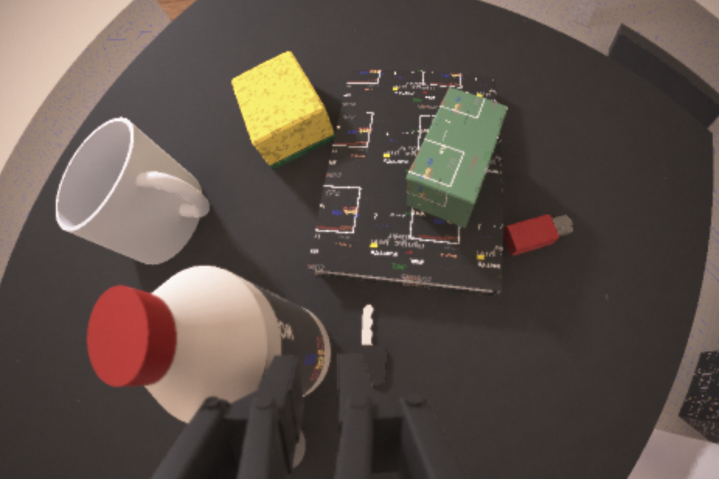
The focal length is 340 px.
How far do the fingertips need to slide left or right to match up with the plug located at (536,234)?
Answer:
It comes to 0.130 meters to the right.
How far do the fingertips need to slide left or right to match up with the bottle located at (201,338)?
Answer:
It comes to 0.037 meters to the left.
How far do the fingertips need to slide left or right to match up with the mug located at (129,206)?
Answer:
It comes to 0.130 meters to the left.
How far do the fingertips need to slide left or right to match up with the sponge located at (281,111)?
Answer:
It comes to 0.033 meters to the left.
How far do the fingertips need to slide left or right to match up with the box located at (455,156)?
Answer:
It comes to 0.071 meters to the right.
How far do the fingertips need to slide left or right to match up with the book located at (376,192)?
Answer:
It comes to 0.031 meters to the right.
